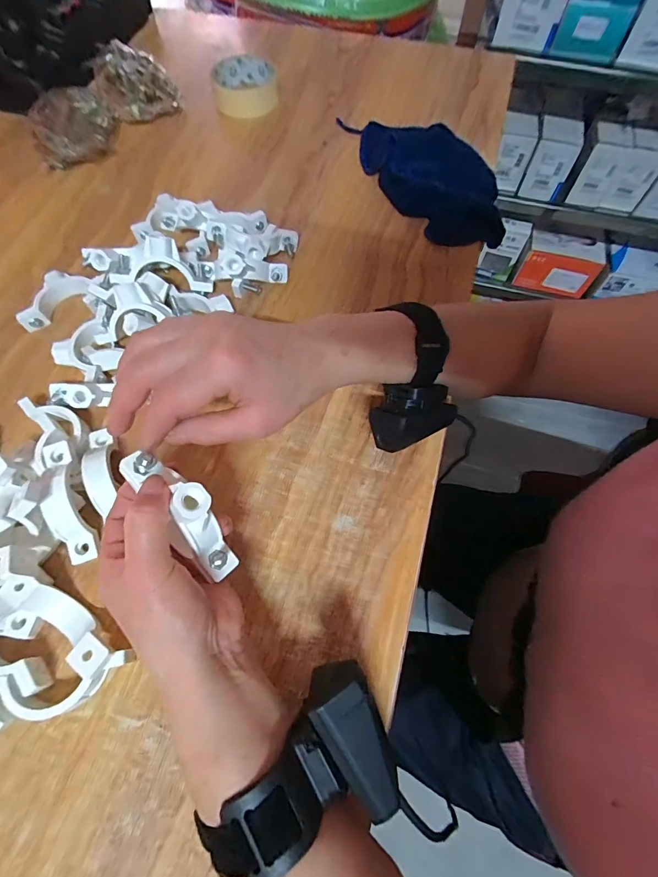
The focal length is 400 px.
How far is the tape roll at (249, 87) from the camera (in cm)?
51.7
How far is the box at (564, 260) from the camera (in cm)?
92.8
